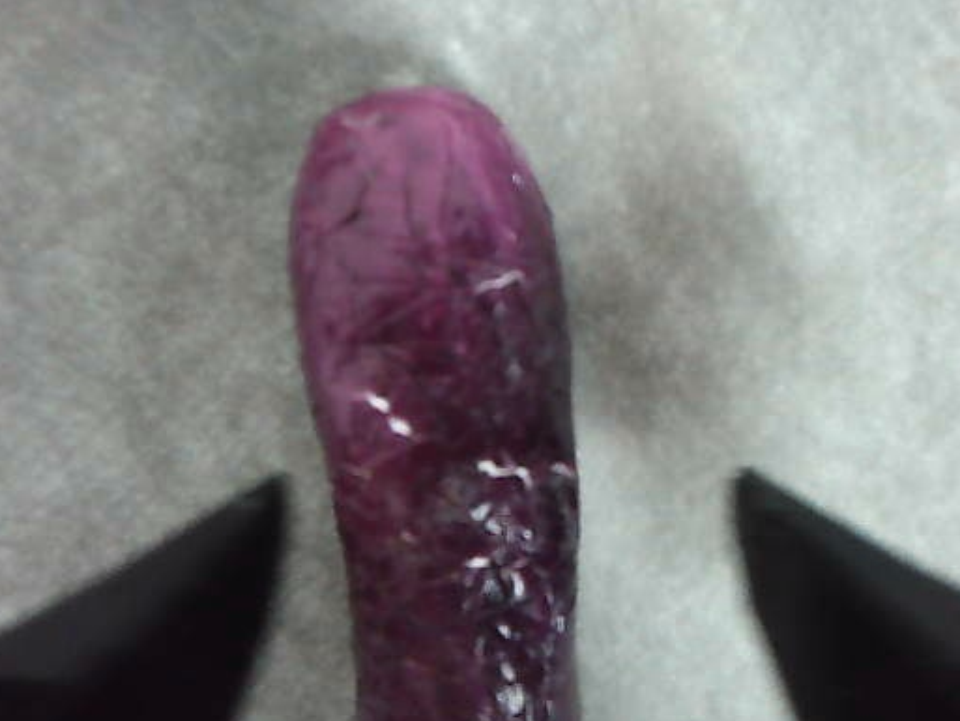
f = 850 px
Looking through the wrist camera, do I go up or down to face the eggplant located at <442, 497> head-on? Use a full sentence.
Per the wrist feed, pointing the jaws at the eggplant located at <442, 497> needs a move up.

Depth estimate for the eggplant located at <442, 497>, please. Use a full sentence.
In camera coordinates, the eggplant located at <442, 497> has a depth of 110 millimeters.

